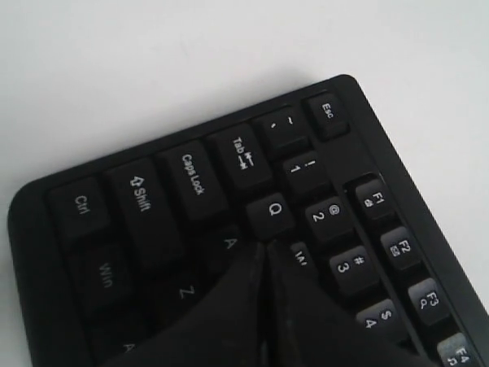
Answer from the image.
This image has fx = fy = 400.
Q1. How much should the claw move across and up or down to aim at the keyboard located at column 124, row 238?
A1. left 0.046 m, up 0.009 m

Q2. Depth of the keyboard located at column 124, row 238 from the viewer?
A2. about 0.132 m

